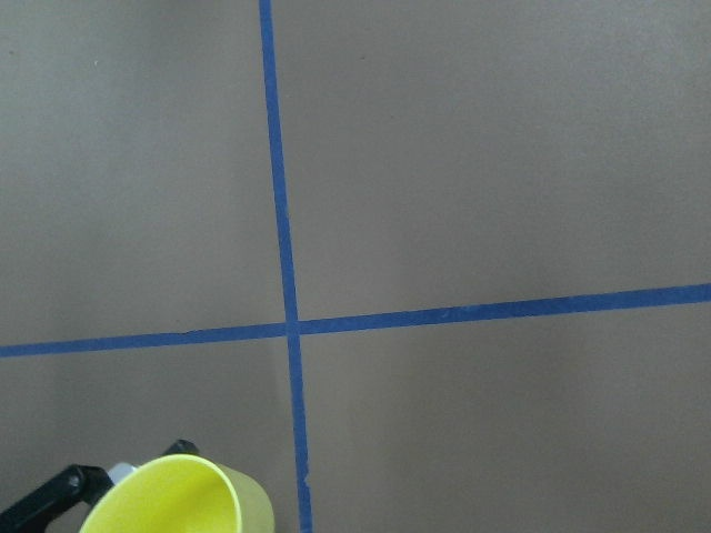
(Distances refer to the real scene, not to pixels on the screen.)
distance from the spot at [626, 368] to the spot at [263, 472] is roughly 9.8 inches
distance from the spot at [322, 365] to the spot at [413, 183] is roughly 5.5 inches
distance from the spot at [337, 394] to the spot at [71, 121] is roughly 13.4 inches
